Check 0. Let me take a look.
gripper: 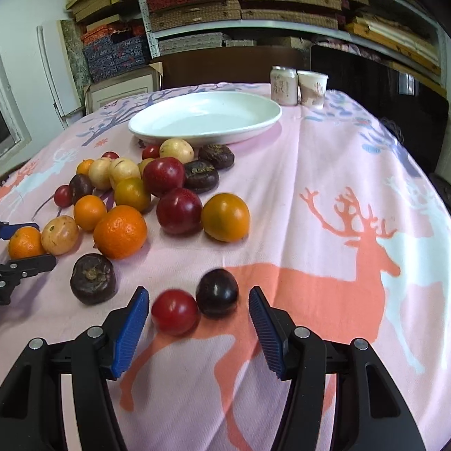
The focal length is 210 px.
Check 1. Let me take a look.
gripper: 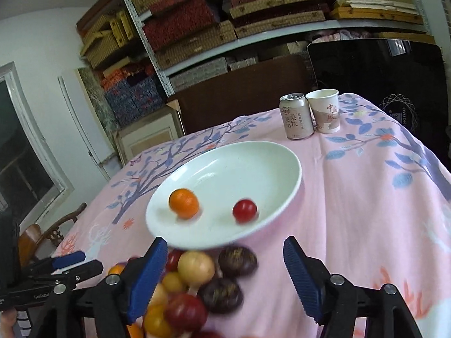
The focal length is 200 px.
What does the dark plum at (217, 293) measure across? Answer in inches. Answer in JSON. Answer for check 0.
{"estimate_in": 1.0}
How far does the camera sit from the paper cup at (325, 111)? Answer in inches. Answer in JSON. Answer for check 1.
{"estimate_in": 13.6}
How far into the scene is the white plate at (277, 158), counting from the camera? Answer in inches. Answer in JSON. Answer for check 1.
{"estimate_in": 13.1}
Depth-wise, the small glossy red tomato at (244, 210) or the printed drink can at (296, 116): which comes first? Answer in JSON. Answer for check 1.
{"estimate": "small glossy red tomato"}
